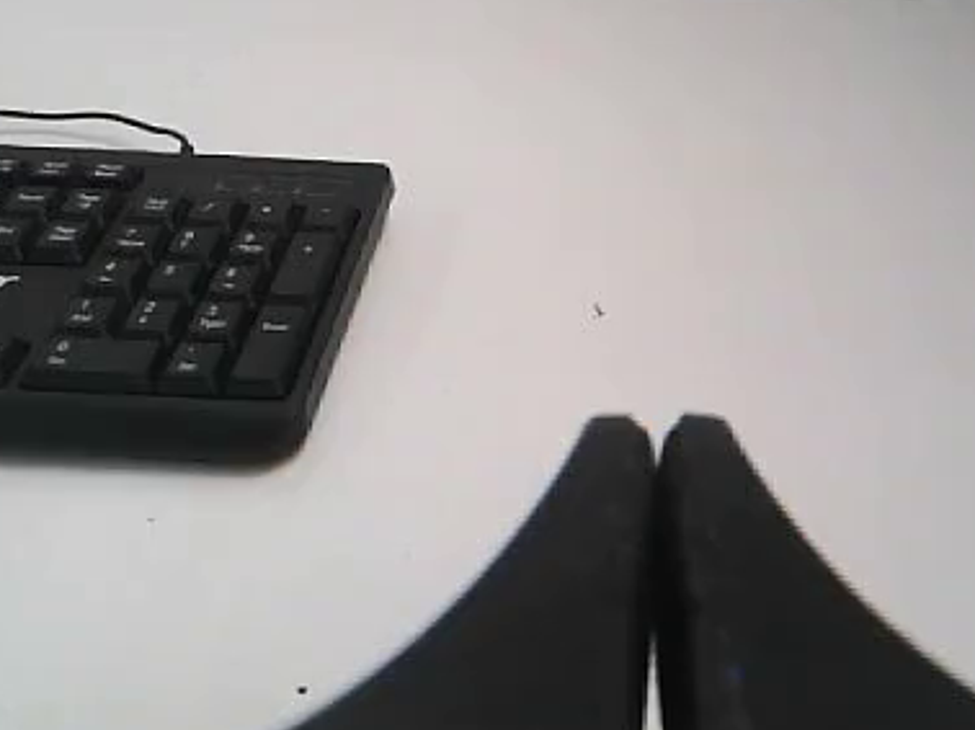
The lateral move that lines the hand up with the keyboard at (x=88, y=300) is 16 centimeters to the left.
The fingertips would come level with the keyboard at (x=88, y=300) after a forward move of 24 centimeters.
